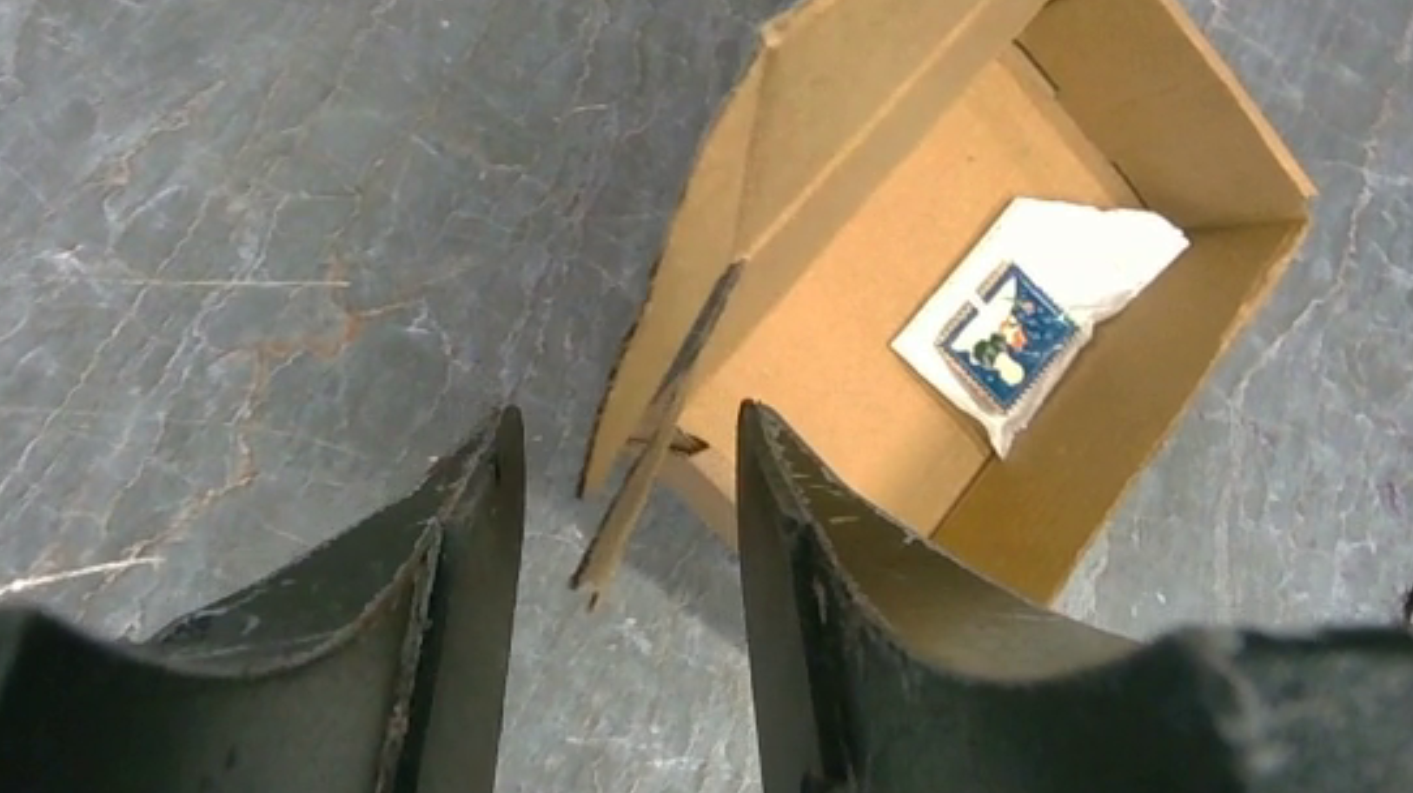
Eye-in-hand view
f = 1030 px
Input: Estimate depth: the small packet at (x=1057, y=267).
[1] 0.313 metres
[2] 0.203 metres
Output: 1
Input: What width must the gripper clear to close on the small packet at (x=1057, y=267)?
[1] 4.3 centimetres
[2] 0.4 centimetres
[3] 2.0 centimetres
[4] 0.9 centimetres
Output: 1
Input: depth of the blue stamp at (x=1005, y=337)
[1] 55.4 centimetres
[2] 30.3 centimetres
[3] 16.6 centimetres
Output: 2
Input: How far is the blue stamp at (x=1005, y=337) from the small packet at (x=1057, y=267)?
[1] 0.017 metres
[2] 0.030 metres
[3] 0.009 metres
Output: 2
